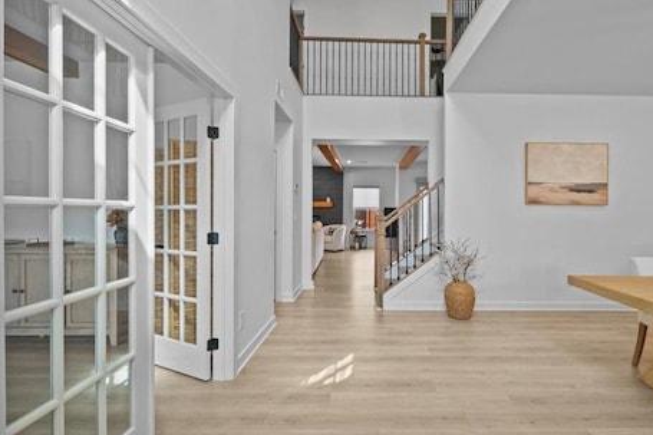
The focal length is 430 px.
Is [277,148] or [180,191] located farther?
[277,148]

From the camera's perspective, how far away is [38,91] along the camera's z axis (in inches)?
57.3

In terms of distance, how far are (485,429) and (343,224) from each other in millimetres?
11432

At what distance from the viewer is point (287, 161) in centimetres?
543

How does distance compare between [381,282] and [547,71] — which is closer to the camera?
[547,71]

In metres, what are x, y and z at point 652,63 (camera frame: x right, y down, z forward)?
(3.13, -1.47, 3.78)

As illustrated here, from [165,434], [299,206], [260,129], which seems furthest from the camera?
[299,206]

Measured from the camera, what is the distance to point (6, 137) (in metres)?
1.35

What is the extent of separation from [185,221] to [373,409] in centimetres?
180

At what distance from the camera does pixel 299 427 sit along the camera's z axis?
2.38 meters

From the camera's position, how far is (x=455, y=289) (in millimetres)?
4607

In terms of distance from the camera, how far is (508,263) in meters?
4.97

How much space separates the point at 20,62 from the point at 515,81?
4.42m

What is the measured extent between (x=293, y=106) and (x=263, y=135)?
5.39 ft

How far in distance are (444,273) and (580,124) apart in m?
2.44

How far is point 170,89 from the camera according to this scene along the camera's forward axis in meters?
3.13

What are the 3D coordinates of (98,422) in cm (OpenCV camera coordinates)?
(-88, 80, 178)

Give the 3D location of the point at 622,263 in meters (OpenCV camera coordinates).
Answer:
(3.57, 0.55, 4.82)

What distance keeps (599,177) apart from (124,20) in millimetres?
5110

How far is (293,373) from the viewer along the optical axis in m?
3.14

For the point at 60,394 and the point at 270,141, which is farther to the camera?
the point at 270,141

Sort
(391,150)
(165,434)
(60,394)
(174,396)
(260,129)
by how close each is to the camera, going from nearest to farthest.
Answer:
(60,394)
(165,434)
(174,396)
(260,129)
(391,150)

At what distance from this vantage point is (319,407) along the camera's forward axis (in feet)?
8.56
